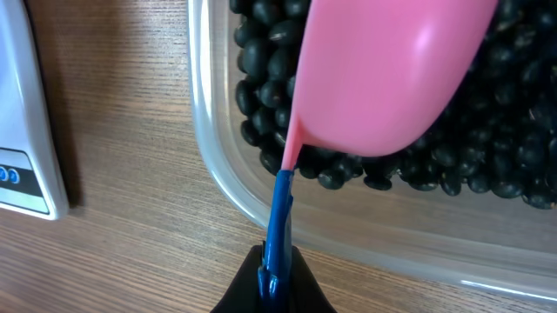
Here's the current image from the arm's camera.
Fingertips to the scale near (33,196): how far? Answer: 22.9cm
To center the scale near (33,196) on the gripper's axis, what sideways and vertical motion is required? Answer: 19.2cm left; 5.0cm down
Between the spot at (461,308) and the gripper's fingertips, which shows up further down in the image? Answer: the spot at (461,308)
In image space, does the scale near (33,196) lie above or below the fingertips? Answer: above
